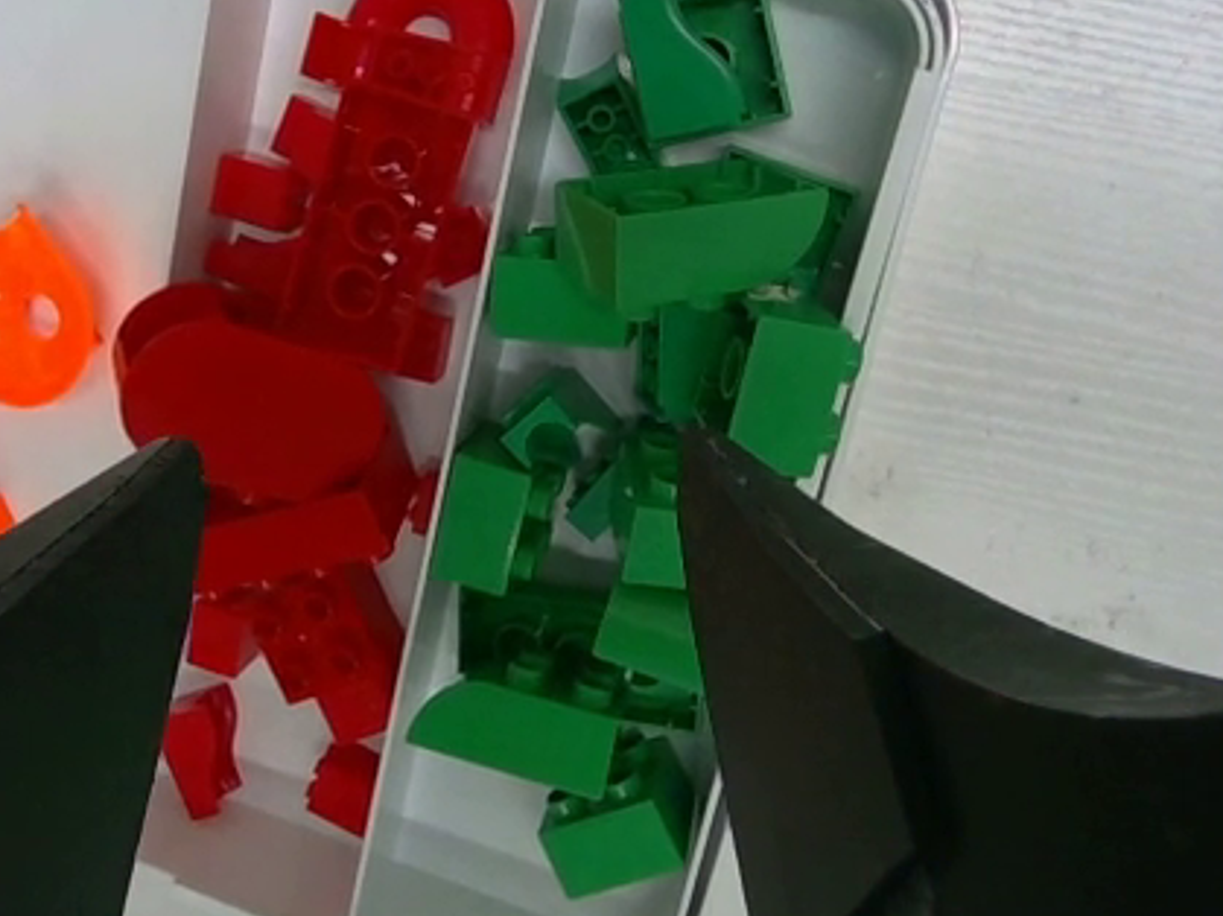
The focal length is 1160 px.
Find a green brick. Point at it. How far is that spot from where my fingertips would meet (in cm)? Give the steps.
Where the fingertips would meet: pixel (438, 458), depth ≈ 14.9 cm
Green brick: pixel (652, 240), depth ≈ 22.4 cm
Ahead = object depth − fingertip depth = 22.4 − 14.9 = 7.5 cm
Right of the fingertips ≈ 3.9 cm
Down from the fingertips ≈ -3.2 cm
Distance = √(ahead² + right² + down²) = √(7.5² + 3.9² + (-3.2)²) = 9.0 cm
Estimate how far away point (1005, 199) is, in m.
0.27
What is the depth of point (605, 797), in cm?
28.1
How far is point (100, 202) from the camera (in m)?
0.32
